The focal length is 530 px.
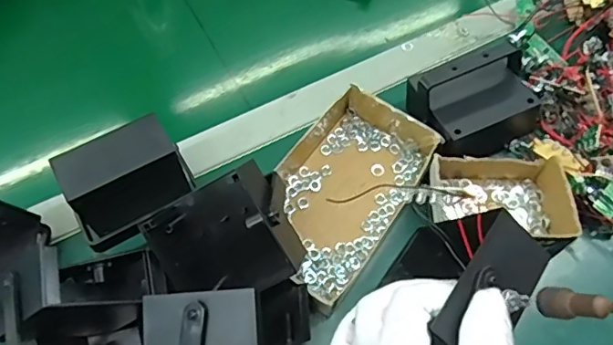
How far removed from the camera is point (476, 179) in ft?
1.53

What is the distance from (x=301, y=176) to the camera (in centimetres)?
47.0

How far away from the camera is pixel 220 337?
31.3 cm

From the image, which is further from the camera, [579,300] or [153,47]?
[153,47]

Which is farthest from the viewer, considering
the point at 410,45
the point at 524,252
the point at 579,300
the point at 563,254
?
the point at 410,45

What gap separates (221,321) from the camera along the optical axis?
1.030 feet

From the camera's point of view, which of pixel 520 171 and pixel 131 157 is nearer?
pixel 131 157

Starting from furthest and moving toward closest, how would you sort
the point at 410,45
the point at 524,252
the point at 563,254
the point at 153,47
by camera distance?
the point at 153,47 → the point at 410,45 → the point at 563,254 → the point at 524,252

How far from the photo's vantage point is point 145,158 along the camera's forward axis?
1.282 ft

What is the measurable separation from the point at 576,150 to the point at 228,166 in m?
0.29

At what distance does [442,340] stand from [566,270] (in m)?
0.24

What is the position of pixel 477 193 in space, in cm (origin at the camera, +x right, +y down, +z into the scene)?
(15.0, 1.9, 46.3)

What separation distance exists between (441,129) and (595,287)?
0.18 metres

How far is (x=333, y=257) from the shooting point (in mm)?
433

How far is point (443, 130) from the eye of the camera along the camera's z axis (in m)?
0.44

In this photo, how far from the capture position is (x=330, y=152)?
0.48 meters

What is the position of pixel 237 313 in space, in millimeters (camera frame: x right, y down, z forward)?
(-41, 83, 311)

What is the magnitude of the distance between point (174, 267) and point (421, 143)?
9.22 inches

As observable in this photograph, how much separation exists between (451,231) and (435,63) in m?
0.27

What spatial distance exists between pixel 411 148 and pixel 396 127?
0.02 m

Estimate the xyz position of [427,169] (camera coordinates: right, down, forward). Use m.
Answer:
(0.101, -0.003, 0.441)

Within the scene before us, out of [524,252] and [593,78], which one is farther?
[593,78]

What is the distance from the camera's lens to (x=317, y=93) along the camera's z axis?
517 mm
